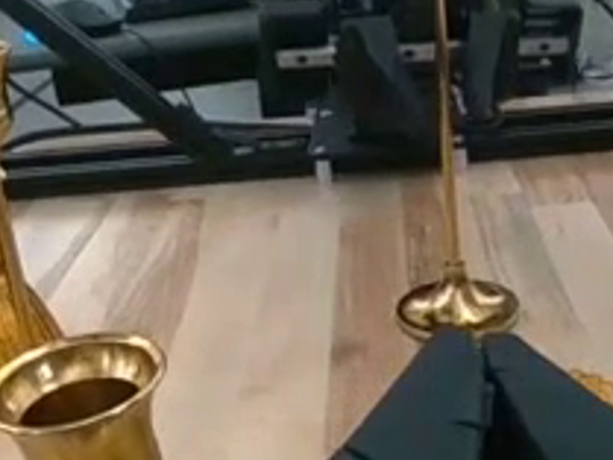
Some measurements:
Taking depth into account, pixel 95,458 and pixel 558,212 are 49.7 cm apart.
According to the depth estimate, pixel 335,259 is 59.8 cm from the camera.
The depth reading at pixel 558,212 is 62.2 cm.
